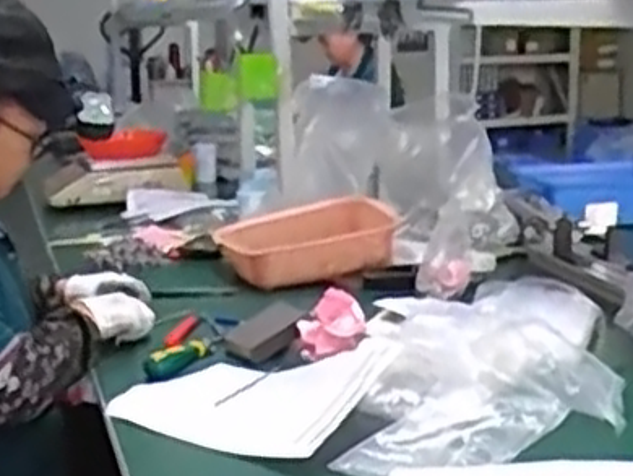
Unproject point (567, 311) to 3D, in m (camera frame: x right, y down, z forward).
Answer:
(0.341, 0.099, 1.411)

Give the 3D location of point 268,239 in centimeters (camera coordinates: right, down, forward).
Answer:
(-8.2, 0.3, 177.4)

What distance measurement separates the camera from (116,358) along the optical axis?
1.334 metres

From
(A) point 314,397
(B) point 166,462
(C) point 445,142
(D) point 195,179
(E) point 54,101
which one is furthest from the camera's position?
(D) point 195,179

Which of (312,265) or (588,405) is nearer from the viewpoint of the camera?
(588,405)

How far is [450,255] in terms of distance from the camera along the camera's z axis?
1.543 meters

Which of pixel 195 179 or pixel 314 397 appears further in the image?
pixel 195 179

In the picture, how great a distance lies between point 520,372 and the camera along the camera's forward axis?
3.684 ft

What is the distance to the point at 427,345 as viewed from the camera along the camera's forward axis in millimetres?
1141

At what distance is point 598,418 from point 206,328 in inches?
21.58

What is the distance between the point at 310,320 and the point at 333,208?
48.3 cm

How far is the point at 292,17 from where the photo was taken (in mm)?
1754

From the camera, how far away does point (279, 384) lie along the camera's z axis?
1207 mm

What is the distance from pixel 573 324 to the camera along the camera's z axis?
1.398 metres

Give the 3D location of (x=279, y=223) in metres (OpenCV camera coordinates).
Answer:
(-0.062, -0.025, 1.767)

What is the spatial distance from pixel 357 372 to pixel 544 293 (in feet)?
1.430

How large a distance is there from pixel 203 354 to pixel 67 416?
0.674ft

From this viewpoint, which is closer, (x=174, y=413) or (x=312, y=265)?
(x=174, y=413)

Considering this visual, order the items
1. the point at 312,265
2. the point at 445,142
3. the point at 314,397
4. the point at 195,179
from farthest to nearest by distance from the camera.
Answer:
1. the point at 195,179
2. the point at 445,142
3. the point at 312,265
4. the point at 314,397

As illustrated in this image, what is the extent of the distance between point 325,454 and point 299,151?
32.08 inches

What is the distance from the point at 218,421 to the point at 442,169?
0.824 metres

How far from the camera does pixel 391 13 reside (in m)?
1.343

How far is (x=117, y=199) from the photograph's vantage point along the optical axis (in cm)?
224.2
